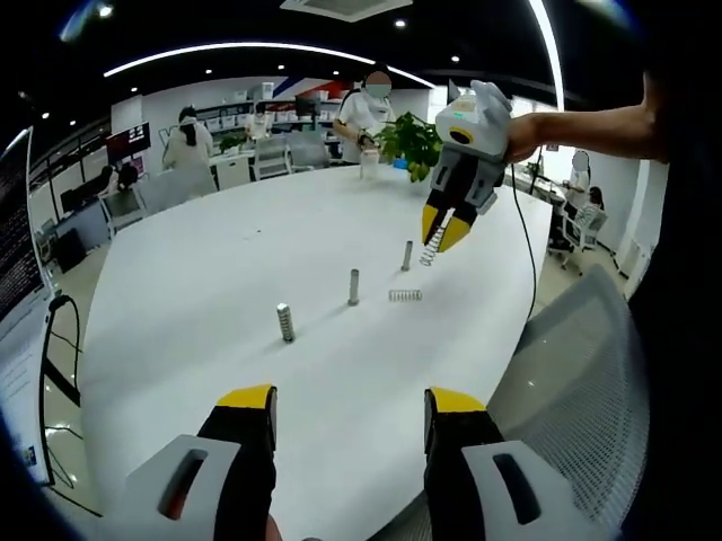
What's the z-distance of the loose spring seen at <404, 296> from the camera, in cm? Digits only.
37.8
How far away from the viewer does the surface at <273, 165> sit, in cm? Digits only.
270.3
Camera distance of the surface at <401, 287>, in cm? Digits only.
39.8
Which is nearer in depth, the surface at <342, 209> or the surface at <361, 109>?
surface at <342, 209>
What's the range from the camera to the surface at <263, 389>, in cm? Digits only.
9.8
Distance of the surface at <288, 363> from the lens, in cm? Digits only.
26.8
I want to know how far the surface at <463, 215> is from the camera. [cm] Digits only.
24.1
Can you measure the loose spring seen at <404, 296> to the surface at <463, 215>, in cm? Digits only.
17.4
